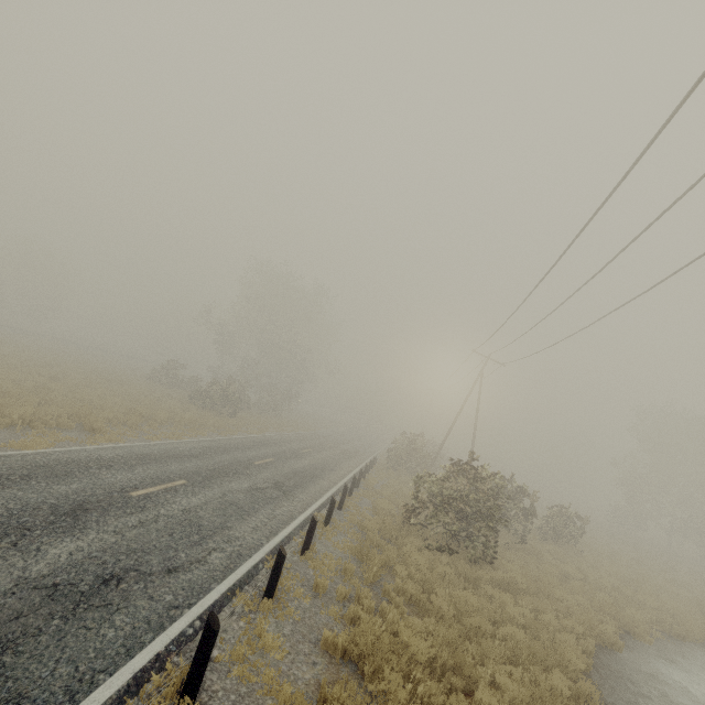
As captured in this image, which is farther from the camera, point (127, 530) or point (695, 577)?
point (695, 577)

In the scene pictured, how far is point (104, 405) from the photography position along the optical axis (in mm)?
17656

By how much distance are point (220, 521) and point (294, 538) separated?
210 centimetres

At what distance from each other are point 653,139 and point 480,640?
1037 centimetres

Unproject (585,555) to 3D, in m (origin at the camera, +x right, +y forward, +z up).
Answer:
(12.66, 19.16, -11.04)

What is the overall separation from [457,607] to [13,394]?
17195mm

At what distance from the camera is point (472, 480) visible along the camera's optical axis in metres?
14.8

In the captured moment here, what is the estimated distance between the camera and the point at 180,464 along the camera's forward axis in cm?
1255

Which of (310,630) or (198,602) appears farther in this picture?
(310,630)

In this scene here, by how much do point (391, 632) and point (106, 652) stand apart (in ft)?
16.0

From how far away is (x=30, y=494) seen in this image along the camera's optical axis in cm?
743

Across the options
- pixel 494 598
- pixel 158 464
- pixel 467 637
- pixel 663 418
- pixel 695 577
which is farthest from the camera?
pixel 663 418

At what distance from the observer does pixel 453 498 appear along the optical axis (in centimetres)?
1281

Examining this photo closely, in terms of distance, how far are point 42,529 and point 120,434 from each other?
30.2ft

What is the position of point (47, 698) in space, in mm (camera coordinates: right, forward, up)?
(-3240, 3750, -3686)

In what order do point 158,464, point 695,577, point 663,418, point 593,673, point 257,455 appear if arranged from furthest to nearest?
point 663,418 > point 695,577 > point 257,455 > point 158,464 > point 593,673

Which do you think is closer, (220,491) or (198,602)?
(198,602)

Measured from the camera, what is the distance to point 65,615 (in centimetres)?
480

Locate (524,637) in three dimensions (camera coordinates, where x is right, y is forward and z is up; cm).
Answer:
(398, 813, -657)
